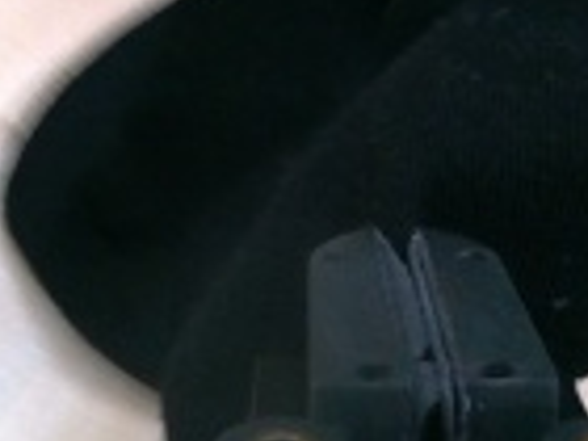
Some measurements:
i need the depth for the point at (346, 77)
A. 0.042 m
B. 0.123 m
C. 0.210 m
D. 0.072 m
C. 0.210 m
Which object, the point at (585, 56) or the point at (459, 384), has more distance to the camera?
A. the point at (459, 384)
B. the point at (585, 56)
B. the point at (585, 56)
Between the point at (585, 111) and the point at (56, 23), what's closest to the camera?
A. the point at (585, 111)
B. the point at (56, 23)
A. the point at (585, 111)
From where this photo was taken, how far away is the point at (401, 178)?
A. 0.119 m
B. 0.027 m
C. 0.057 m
A. 0.119 m
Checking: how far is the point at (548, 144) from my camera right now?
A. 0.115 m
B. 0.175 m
A. 0.115 m
